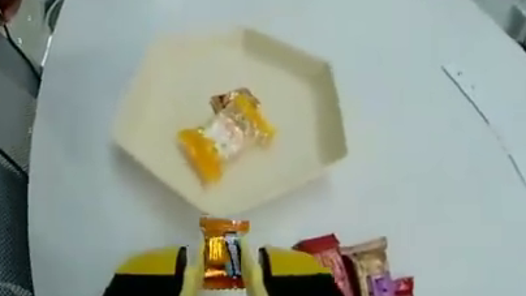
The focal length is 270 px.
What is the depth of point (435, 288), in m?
0.155
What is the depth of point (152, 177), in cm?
23.0
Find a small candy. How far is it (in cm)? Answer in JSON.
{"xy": [324, 248], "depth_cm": 18.0}
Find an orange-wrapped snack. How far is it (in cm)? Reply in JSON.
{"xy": [237, 128], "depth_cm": 23.5}
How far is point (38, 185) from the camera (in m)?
0.221
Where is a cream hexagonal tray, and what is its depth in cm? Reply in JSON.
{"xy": [185, 69], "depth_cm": 30.0}
